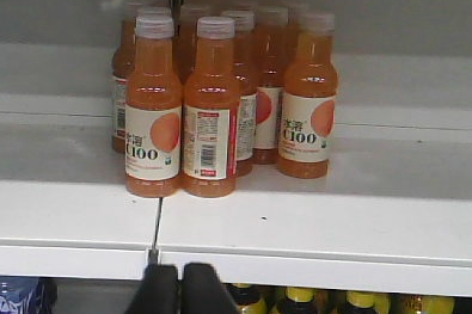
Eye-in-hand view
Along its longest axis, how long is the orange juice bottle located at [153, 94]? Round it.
Roughly 20cm.
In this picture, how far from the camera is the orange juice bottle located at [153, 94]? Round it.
Depth: 62cm.
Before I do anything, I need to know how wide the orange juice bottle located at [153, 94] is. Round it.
My estimate is 6cm.
